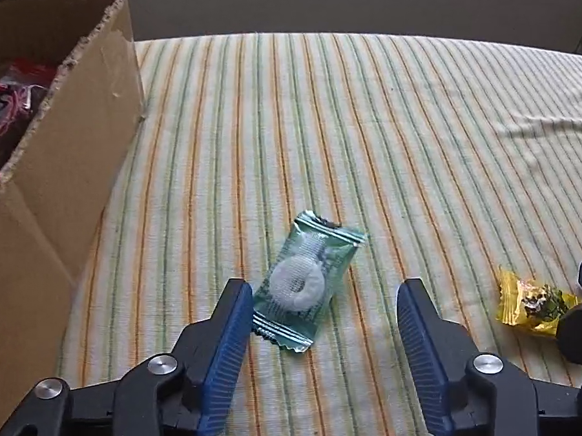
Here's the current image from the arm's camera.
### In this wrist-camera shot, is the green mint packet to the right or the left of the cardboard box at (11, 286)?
Right

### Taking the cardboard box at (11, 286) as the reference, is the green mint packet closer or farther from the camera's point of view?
Farther

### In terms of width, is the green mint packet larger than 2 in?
No

